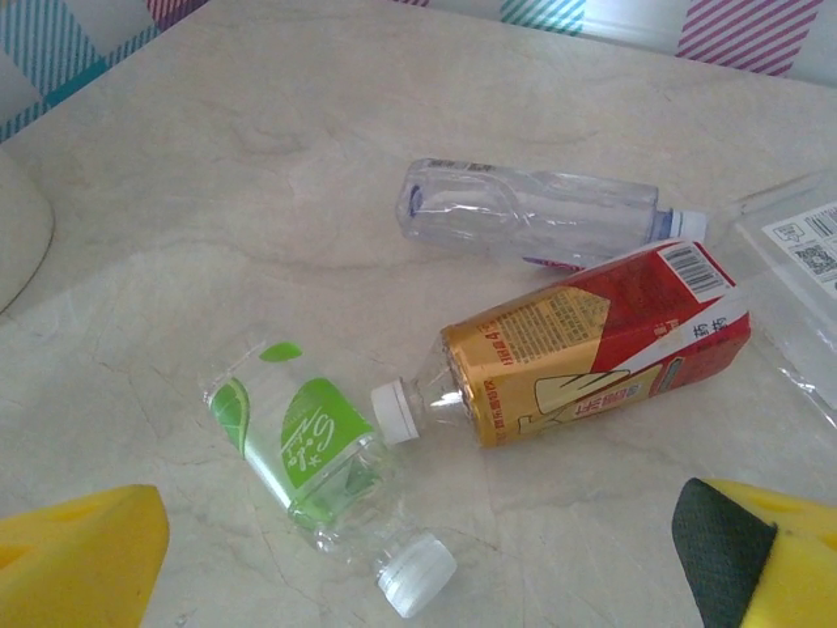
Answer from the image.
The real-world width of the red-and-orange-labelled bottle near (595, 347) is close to 6.6 cm.
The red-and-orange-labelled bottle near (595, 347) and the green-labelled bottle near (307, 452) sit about 13.9 cm from each other.
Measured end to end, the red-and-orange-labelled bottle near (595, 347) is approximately 17.8 cm.
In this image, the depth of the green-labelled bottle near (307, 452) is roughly 23.2 cm.
